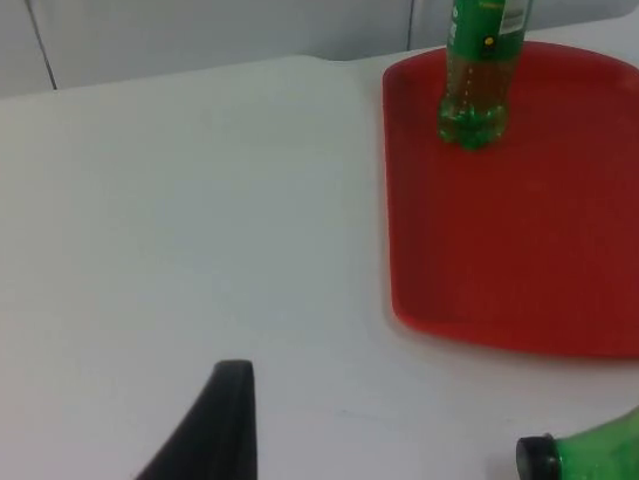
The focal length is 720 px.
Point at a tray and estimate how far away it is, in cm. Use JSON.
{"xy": [516, 234], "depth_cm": 57.6}
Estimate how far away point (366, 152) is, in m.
0.662
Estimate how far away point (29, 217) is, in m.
0.616
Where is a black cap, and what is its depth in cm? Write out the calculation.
Pixel: (537, 457)
Edge pixels: (516, 457), (558, 457)
Size in the image = 558 − 516 = 42 px
True size ≈ 2.4 cm
Distance = focal length × true size / size in the image = 720 × 2.4 / 42 = 41.1 cm
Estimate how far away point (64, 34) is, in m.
0.718
